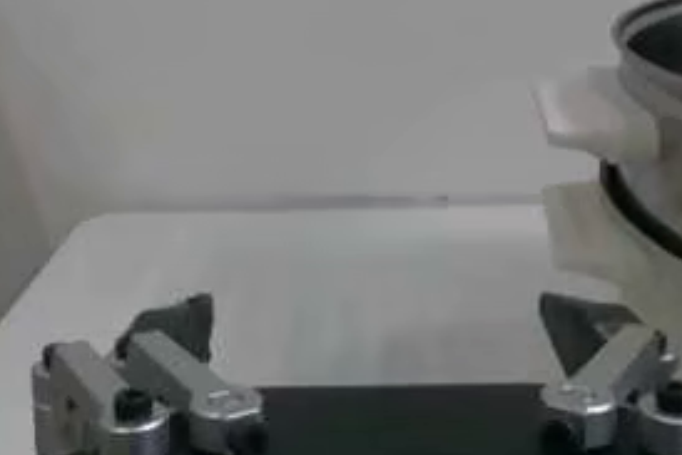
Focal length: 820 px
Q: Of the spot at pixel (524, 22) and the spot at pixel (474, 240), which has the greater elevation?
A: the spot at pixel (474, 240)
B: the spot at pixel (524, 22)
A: B
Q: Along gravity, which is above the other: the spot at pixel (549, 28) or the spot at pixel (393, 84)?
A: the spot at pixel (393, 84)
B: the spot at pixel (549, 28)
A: B
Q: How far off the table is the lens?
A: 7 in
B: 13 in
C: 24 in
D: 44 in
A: B
